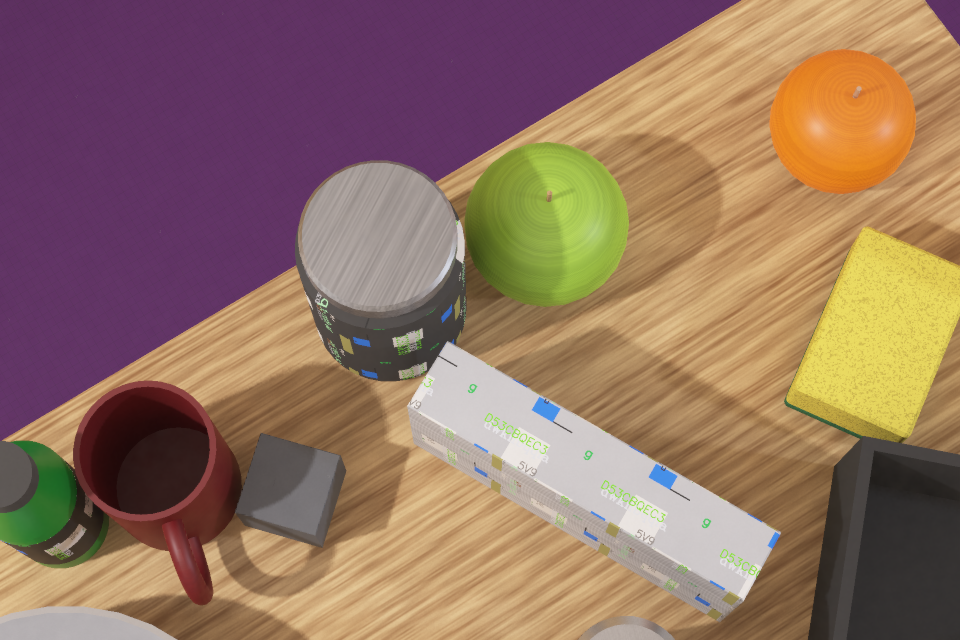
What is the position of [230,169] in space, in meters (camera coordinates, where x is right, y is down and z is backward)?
(-0.269, -0.162, -1.993)

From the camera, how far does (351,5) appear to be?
80.48 inches

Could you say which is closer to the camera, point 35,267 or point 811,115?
point 811,115

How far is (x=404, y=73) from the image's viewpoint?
202.2 cm

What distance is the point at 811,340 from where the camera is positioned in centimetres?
94.7

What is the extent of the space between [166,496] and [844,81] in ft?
1.31

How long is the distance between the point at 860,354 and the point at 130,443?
369 mm

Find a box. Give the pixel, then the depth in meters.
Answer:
(589,483), 0.852 meters

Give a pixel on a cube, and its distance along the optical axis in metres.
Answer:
(291,490), 0.899 metres

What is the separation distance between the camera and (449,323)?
35.50 inches

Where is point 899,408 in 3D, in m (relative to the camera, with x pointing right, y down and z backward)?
(0.207, 0.044, -0.913)

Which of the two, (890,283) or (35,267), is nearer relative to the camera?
(890,283)

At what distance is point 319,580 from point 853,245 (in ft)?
1.06

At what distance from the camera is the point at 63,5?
2.04 metres

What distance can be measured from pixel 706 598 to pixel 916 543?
123mm

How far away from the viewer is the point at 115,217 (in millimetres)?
1978

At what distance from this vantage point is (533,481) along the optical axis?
85.8cm

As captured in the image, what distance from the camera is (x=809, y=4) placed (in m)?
1.01

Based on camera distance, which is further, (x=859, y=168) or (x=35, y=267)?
(x=35, y=267)
